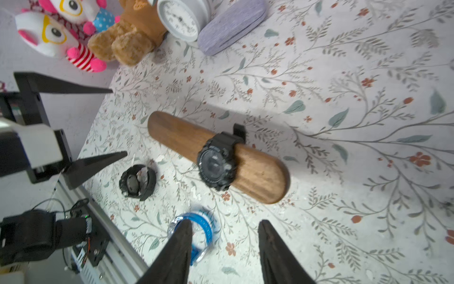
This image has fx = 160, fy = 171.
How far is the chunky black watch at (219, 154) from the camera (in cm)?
19.2
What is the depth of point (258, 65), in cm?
31.2
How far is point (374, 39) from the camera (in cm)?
23.0
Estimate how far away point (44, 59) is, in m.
0.491
